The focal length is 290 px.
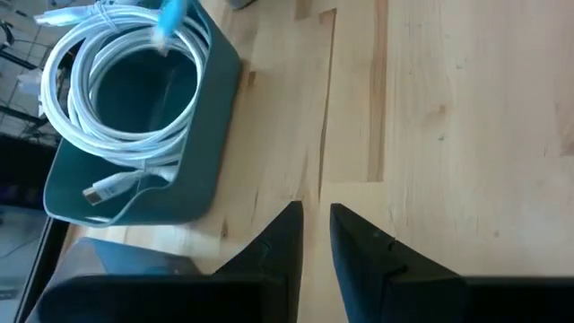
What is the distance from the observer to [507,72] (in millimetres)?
166

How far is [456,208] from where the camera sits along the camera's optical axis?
0.160 m

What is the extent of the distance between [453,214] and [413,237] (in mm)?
25

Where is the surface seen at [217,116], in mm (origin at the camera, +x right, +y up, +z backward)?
(-62, 42, -249)

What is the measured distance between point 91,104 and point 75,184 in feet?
0.255

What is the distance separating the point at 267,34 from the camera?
0.285m

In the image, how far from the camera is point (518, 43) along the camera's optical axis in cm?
16.7

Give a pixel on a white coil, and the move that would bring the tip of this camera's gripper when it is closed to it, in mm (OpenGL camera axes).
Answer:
[117, 99], offset (-189, 88, -192)

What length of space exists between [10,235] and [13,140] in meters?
1.002

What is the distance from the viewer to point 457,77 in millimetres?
179

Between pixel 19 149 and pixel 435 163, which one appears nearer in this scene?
pixel 435 163

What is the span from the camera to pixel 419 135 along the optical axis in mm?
181

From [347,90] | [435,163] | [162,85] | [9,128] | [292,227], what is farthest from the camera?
[9,128]

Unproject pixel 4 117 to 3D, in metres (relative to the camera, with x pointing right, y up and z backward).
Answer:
(-3.021, 0.503, -3.043)

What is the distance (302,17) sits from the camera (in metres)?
0.267

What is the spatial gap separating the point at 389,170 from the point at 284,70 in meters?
0.133

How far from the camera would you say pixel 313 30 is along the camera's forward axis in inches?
10.03

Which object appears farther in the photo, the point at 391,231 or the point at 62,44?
the point at 62,44
